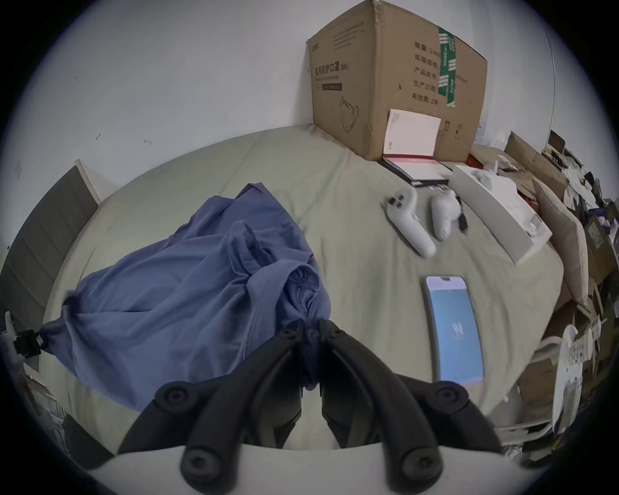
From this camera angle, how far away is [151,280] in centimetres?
21.2

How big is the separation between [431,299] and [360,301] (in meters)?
0.095

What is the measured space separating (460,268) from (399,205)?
0.142 meters

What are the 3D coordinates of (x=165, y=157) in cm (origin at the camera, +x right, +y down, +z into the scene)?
(-80.2, -50.4, 73.0)

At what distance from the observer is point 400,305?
196mm

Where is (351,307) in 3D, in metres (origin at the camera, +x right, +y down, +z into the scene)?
(0.049, 0.068, 0.199)

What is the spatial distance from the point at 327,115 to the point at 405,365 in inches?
33.51

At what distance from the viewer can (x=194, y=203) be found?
0.368 m

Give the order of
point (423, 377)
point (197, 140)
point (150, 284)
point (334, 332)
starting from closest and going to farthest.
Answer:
1. point (334, 332)
2. point (423, 377)
3. point (150, 284)
4. point (197, 140)

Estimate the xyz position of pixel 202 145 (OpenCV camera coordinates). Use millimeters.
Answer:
(-576, -548, 775)

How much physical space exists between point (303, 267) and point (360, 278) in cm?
11.5

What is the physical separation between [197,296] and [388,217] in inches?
12.31

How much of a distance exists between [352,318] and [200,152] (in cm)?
92.6

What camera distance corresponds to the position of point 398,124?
397 mm

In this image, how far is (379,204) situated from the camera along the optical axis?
0.323 metres

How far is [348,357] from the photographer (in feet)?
0.225

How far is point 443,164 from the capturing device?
0.478 metres

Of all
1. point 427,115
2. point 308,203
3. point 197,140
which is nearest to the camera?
point 308,203

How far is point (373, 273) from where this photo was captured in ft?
0.745

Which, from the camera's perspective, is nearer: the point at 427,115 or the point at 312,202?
the point at 312,202

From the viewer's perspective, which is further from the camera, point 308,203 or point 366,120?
point 366,120

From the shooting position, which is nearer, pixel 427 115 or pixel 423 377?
pixel 423 377

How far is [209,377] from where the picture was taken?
0.132 metres
